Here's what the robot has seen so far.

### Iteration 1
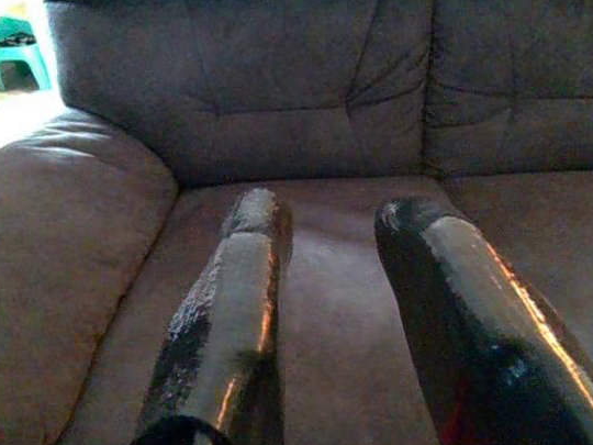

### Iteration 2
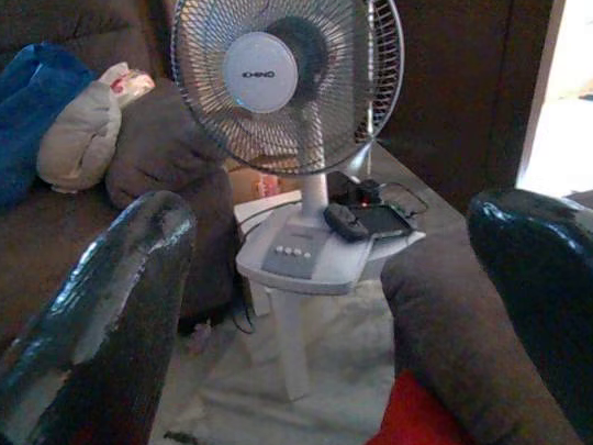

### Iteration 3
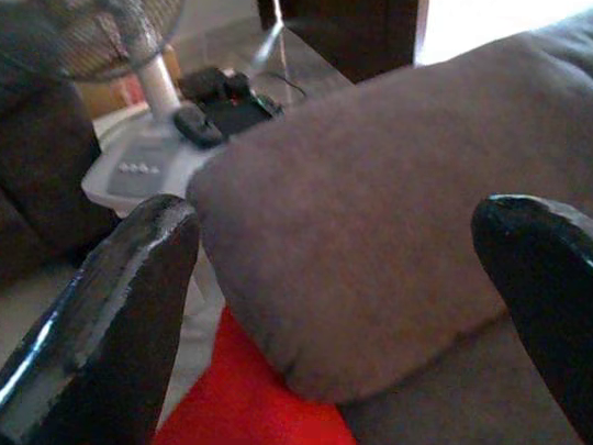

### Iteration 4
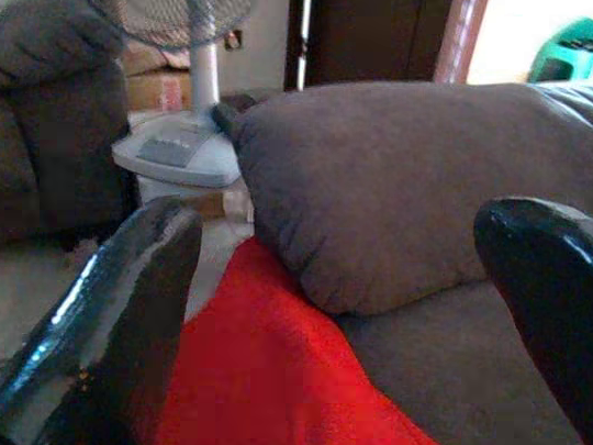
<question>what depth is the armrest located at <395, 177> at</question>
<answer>400 mm.</answer>
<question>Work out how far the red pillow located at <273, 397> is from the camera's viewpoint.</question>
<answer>320 mm.</answer>
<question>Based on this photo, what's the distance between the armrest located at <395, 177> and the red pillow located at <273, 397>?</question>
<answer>211 mm.</answer>
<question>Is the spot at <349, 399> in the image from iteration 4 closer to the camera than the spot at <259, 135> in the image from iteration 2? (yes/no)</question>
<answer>Yes.</answer>
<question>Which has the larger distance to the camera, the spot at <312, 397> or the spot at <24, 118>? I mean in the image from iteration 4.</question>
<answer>The spot at <24, 118>.</answer>
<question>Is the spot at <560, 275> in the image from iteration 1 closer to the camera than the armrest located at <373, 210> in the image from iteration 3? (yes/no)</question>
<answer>No.</answer>
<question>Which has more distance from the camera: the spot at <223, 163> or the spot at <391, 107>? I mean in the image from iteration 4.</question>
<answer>The spot at <223, 163>.</answer>
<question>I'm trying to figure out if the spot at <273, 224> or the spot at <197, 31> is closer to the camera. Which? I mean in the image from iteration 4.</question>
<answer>The spot at <273, 224>.</answer>
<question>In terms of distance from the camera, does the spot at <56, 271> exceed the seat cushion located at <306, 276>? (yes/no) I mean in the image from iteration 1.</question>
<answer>No.</answer>
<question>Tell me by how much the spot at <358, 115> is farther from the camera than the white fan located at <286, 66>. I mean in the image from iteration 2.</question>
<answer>83 mm.</answer>
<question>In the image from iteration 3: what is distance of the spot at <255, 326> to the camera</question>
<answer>362 mm.</answer>
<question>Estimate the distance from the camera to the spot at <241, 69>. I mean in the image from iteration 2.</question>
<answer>565 mm.</answer>
